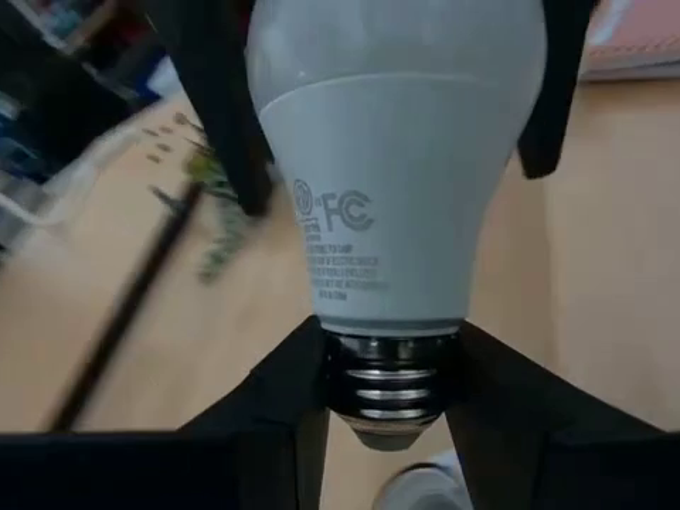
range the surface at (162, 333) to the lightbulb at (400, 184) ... 0.474 m
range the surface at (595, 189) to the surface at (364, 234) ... 0.280 m
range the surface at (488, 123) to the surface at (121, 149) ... 1.251 m
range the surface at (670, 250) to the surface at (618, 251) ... 0.026 m
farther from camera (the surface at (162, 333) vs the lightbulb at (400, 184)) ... the surface at (162, 333)
